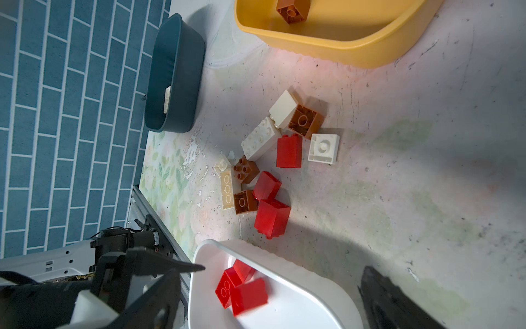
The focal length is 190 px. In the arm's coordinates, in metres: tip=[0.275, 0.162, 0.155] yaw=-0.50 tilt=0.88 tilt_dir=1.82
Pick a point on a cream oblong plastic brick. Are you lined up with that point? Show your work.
Cream oblong plastic brick: pixel (263, 136)
Where the gripper would land if it went straight down: (349, 234)
Offset right in the image: about -0.111 m
Offset up in the image: about 0.123 m
Image right, in the arm's axes = (cos(yaw), sin(yaw)) = (cos(-0.50), sin(-0.50)) = (0.878, -0.479)
Image up, in the arm's axes = (-sin(yaw), cos(yaw)) = (0.479, 0.878)
Move = offset right * image right + offset up * image up = -0.111 * (0.878, -0.479) + 0.123 * (0.479, 0.878) = (-0.039, 0.161) m
Target = tip + move = (0.275, 0.162) + (-0.039, 0.161) = (0.236, 0.323) m
Length of the move = sqrt((-0.039)^2 + 0.161^2) = 0.166 m
Lined up (within 0.02 m)? 0.166 >= 0.02, so no
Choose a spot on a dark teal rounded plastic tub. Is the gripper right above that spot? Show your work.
Dark teal rounded plastic tub: pixel (178, 57)
Where the gripper would land if it went straight down: (349, 234)
Offset right in the image: about -0.302 m
Offset up in the image: about 0.305 m
Image right, in the arm's axes = (cos(yaw), sin(yaw)) = (cos(-0.50), sin(-0.50)) = (0.878, -0.479)
Image up, in the arm's axes = (-sin(yaw), cos(yaw)) = (0.479, 0.878)
Move = offset right * image right + offset up * image up = -0.302 * (0.878, -0.479) + 0.305 * (0.479, 0.878) = (-0.119, 0.412) m
Target = tip + move = (0.275, 0.162) + (-0.119, 0.412) = (0.156, 0.574) m
Length of the move = sqrt((-0.119)^2 + 0.412^2) = 0.429 m
Lined up (within 0.02 m)? 0.429 >= 0.02, so no
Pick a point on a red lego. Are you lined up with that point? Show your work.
Red lego: pixel (272, 210)
Where the gripper would land if it went straight down: (349, 234)
Offset right in the image: about -0.084 m
Offset up in the image: about 0.021 m
Image right, in the arm's axes = (cos(yaw), sin(yaw)) = (cos(-0.50), sin(-0.50)) = (0.878, -0.479)
Image up, in the arm's axes = (-sin(yaw), cos(yaw)) = (0.479, 0.878)
Move = offset right * image right + offset up * image up = -0.084 * (0.878, -0.479) + 0.021 * (0.479, 0.878) = (-0.064, 0.059) m
Target = tip + move = (0.275, 0.162) + (-0.064, 0.059) = (0.211, 0.221) m
Length of the move = sqrt((-0.064)^2 + 0.059^2) = 0.087 m
Lined up (within 0.02 m)? 0.087 >= 0.02, so no
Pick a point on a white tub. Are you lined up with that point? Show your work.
White tub: pixel (313, 295)
Where the gripper would land if it went straight down: (349, 234)
Offset right in the image: about -0.015 m
Offset up in the image: about -0.043 m
Image right, in the arm's axes = (cos(yaw), sin(yaw)) = (cos(-0.50), sin(-0.50)) = (0.878, -0.479)
Image up, in the arm's axes = (-sin(yaw), cos(yaw)) = (0.479, 0.878)
Move = offset right * image right + offset up * image up = -0.015 * (0.878, -0.479) + (-0.043) * (0.479, 0.878) = (-0.034, -0.031) m
Target = tip + move = (0.275, 0.162) + (-0.034, -0.031) = (0.241, 0.131) m
Length of the move = sqrt((-0.034)^2 + (-0.031)^2) = 0.046 m
Lined up (within 0.02 m)? 0.046 >= 0.02, so no
